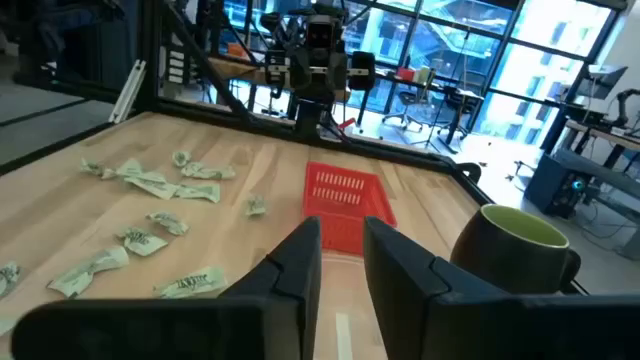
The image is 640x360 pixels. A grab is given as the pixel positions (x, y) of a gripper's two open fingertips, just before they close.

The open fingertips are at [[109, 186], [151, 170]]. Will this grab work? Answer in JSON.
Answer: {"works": true}

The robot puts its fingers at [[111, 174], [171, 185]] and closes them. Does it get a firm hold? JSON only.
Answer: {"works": false, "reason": "slips"}

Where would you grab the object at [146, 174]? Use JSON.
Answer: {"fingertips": [[104, 188], [161, 171]]}

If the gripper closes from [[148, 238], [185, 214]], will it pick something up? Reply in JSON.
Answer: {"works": true}

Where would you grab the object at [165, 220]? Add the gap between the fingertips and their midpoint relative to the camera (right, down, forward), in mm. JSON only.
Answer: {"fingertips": [[155, 234], [179, 217]], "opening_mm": 41, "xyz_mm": [-170, 53, 370]}

